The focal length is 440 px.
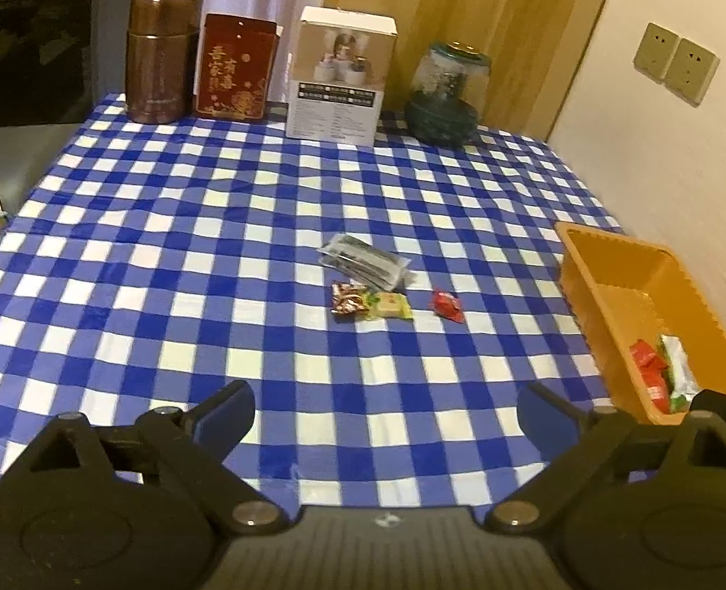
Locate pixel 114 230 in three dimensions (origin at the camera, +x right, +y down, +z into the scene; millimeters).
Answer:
(-267, -66, 419)

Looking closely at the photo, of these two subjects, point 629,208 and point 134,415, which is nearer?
point 134,415

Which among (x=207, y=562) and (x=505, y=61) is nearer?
(x=207, y=562)

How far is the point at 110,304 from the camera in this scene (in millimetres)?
353

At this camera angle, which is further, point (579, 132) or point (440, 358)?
point (579, 132)

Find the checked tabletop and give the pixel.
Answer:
(160, 235)

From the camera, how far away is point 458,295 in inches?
18.15

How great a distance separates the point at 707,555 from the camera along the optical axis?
4.0cm

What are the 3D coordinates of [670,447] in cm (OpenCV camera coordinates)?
(6.1, 3.1, 6.9)

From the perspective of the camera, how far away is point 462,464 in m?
0.319

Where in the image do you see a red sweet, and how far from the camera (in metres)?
(448,306), 0.424 metres

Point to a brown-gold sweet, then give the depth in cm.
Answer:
(350,301), 41.0 cm

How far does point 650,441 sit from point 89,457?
113mm

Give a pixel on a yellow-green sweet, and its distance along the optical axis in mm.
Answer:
(389, 307), 412 mm

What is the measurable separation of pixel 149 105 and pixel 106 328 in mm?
401

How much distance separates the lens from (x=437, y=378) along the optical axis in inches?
14.83

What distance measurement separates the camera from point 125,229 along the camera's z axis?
42.4 centimetres

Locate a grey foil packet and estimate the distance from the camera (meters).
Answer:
(365, 260), 0.438 meters

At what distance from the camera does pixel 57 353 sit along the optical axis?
11.97 inches

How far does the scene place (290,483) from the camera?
0.941ft

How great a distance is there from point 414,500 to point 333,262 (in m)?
0.254

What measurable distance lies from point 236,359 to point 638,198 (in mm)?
656
